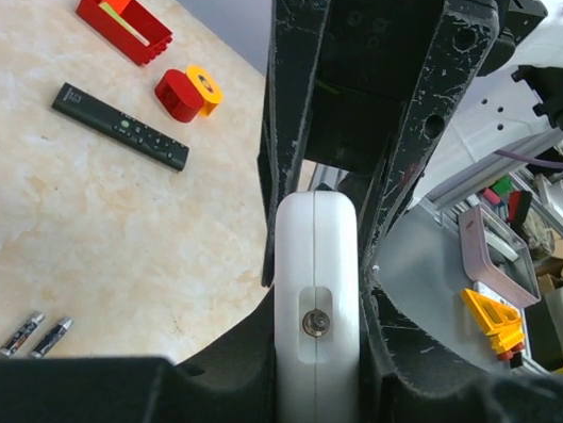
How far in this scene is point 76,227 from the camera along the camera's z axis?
467mm

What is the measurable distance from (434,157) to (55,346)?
42.6cm

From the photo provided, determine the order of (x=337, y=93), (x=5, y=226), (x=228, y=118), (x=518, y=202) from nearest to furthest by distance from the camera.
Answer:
1. (x=337, y=93)
2. (x=5, y=226)
3. (x=228, y=118)
4. (x=518, y=202)

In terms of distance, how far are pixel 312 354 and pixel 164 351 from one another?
0.400m

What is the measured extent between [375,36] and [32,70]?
0.470m

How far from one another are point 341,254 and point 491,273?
0.865 meters

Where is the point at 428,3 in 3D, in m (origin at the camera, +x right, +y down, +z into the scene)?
(0.054, -0.076, 0.165)

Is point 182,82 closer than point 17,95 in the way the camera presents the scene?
No

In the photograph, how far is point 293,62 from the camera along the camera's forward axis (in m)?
0.175

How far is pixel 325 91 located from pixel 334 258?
0.413 ft

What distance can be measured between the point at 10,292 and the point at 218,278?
0.668 ft

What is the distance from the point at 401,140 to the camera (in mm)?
180

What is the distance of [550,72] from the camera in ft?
1.492

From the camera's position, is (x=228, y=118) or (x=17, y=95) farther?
(x=228, y=118)

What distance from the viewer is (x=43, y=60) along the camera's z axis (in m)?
0.545

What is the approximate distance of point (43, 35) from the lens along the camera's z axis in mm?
562

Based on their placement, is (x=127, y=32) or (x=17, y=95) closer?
(x=17, y=95)

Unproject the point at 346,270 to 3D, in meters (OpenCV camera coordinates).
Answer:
(0.013, 0.012, 0.092)

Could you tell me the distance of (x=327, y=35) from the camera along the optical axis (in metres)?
0.184

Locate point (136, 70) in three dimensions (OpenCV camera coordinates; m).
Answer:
(-0.187, -0.183, 0.626)

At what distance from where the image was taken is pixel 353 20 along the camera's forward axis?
0.584 feet

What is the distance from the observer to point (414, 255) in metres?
0.811

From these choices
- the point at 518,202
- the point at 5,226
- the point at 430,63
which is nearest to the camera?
the point at 430,63
